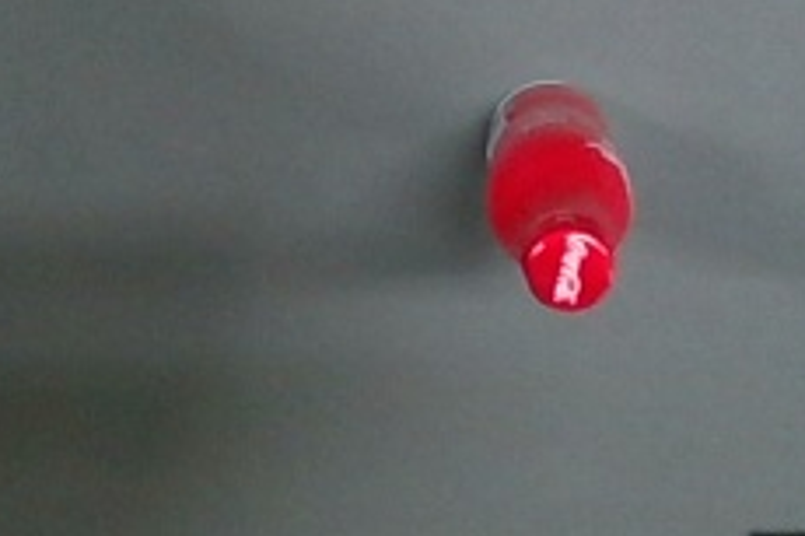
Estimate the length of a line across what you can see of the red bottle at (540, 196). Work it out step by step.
Actual size: about 5.1 cm
Edges: (484, 196), (631, 196)
Size in the image = 631 - 484 = 147 px
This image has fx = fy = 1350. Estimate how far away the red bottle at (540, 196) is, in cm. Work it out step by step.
Distance from the camera = focal length * actual size / size in the image = 1350 * 5.1 / 147 = 46.8 cm
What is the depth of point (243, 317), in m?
0.616
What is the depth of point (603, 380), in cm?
61.3
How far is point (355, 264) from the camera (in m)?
0.609
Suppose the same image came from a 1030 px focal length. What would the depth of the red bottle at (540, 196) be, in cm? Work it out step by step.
Distance from the camera = focal length * actual size / size in the image = 1030 * 5.1 / 147 = 35.7 cm
